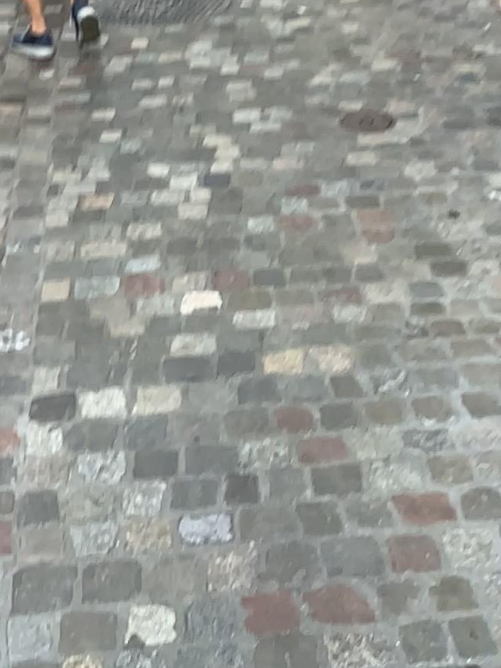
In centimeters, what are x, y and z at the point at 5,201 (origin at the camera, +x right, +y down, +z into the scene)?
(-75, -40, 378)

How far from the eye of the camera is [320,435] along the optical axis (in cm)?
264

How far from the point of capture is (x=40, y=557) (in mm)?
2326

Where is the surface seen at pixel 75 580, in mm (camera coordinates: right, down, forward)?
(-310, 434, 2266)

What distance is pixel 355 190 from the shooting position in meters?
3.79

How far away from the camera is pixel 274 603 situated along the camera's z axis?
86.2 inches

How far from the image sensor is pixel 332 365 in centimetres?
289

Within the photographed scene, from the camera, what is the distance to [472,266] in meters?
3.30

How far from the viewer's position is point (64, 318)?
314 centimetres

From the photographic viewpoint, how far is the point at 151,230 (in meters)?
3.59

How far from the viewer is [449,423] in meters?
2.65

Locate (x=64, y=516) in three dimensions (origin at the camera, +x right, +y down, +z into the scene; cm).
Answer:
(-36, 35, 243)
